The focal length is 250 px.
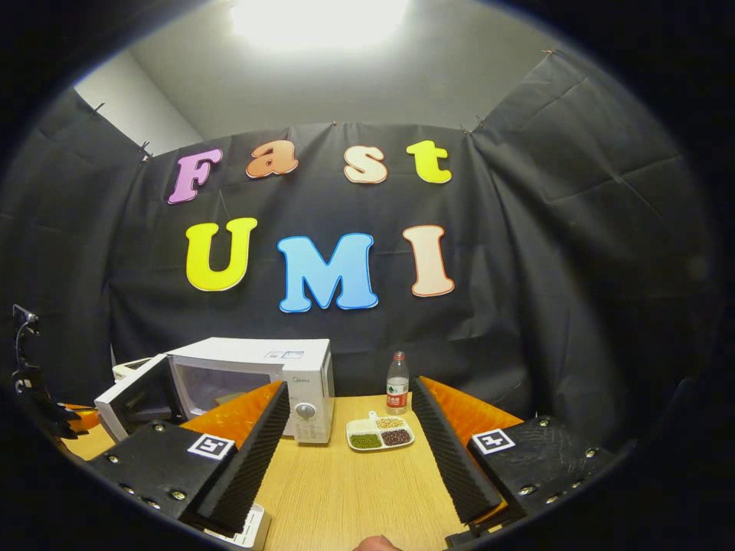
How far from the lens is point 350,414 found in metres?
0.586

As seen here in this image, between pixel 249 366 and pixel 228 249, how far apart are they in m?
0.563

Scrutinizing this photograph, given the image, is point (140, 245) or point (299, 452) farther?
point (140, 245)

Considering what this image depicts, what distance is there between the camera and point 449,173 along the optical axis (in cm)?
95.4

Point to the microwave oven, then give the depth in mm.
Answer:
[252,383], 508 mm

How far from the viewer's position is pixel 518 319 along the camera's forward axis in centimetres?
79.6

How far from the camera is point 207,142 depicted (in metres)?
0.900

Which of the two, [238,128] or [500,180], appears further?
[238,128]

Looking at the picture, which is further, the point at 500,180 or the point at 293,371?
the point at 500,180

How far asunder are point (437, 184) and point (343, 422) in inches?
40.03

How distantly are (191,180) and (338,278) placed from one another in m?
0.877

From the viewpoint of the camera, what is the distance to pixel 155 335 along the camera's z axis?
0.717 meters

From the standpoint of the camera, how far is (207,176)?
33.89 inches

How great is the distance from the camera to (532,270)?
742 millimetres

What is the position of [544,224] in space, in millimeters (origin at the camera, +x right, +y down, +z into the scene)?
(635, -206, 694)

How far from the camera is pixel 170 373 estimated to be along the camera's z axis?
0.404 meters

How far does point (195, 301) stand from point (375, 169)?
3.074ft

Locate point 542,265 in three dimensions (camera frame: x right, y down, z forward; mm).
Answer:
(619, -44, 709)
